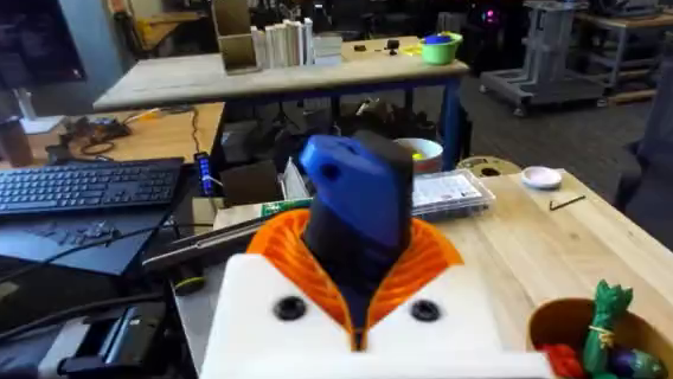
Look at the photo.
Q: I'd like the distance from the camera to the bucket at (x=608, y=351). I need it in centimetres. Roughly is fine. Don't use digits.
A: Forty-six centimetres.
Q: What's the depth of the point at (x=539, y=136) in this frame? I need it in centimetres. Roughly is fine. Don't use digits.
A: Two hundred ninety-seven centimetres.
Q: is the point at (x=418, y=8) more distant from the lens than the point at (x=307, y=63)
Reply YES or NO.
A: YES.
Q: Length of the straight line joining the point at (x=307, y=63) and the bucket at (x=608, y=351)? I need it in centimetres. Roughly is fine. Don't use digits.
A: One hundred eighty-four centimetres.
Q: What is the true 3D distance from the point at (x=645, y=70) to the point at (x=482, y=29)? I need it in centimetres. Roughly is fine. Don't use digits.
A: One hundred forty centimetres.
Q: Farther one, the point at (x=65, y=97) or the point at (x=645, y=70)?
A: The point at (x=645, y=70).
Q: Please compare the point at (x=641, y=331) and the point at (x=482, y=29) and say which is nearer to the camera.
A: The point at (x=641, y=331).
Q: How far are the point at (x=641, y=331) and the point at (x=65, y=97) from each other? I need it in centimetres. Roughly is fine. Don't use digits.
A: Two hundred fifty-two centimetres.
